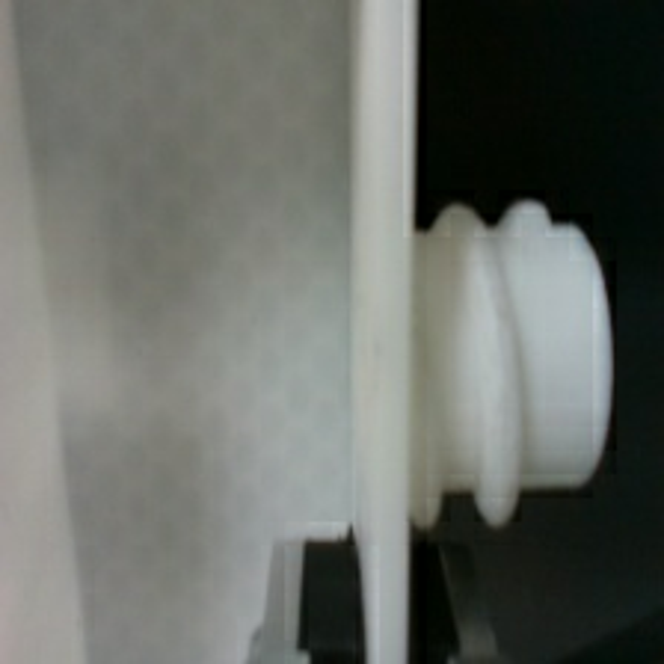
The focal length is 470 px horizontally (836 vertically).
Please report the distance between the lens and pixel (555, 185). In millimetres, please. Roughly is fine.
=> 91
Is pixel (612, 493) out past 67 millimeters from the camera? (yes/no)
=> Yes
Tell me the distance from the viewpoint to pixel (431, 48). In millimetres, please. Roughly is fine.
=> 87
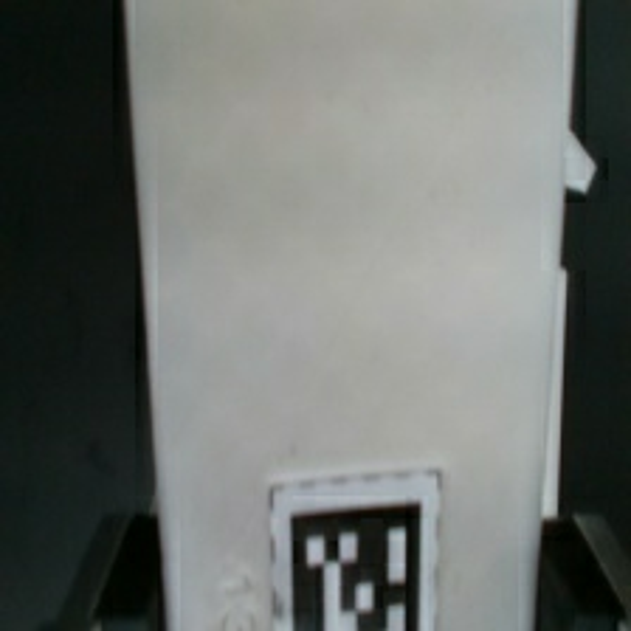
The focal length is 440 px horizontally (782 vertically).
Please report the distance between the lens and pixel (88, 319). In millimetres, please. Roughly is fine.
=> 222
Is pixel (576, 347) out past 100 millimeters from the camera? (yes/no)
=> Yes
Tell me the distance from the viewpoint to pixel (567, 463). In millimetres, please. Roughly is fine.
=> 259
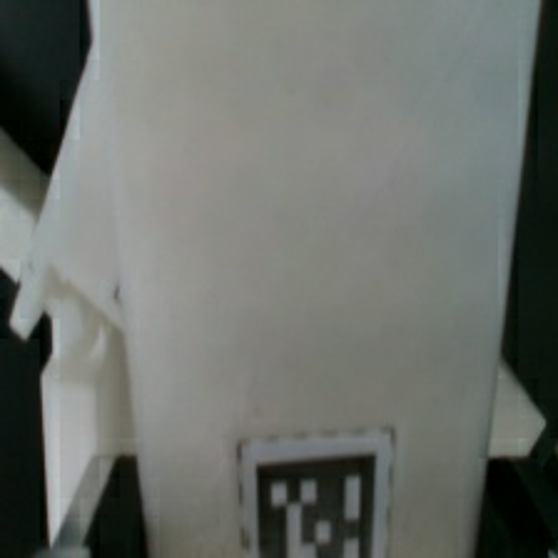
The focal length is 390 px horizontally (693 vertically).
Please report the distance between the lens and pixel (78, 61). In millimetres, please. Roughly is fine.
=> 201
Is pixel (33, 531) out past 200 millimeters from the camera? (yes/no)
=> Yes
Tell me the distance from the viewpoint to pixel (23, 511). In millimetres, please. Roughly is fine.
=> 252
